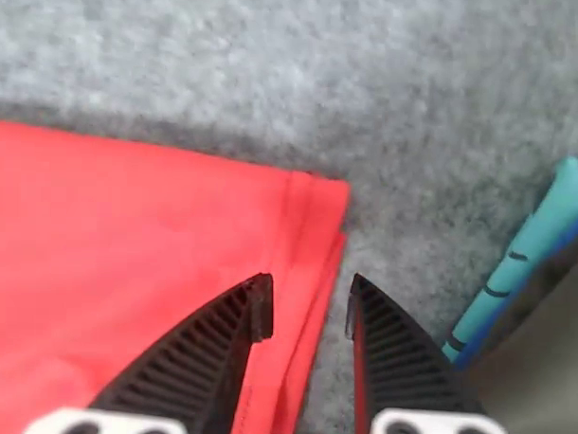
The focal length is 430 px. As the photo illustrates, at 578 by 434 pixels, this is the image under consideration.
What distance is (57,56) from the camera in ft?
0.421

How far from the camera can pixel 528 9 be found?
120 mm

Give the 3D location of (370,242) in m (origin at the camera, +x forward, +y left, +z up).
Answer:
(0.145, -0.028, -0.009)

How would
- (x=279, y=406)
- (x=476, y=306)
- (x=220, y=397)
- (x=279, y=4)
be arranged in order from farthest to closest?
(x=279, y=406) > (x=476, y=306) > (x=279, y=4) > (x=220, y=397)

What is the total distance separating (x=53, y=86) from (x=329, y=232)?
0.312 feet

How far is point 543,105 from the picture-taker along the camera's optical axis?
0.424 feet

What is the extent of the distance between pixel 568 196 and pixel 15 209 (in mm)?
173

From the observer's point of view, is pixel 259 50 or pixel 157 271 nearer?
pixel 259 50

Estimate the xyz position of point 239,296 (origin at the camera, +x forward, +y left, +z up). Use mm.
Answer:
(119, 14, -22)

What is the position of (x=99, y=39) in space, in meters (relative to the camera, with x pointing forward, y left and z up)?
(0.126, 0.055, 0.052)

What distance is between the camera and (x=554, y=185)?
12.9 cm

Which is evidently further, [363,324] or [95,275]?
[95,275]

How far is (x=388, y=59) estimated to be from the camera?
12.6cm

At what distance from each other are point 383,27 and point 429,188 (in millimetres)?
51

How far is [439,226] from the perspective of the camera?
143mm

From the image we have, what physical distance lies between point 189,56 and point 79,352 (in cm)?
11.2

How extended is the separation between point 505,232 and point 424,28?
7.2 cm

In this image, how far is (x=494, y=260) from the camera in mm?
146

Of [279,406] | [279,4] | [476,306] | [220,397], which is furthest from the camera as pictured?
[279,406]

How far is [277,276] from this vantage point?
0.146m

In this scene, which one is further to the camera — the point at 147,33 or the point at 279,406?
the point at 279,406

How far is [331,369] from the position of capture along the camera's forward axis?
0.536 feet
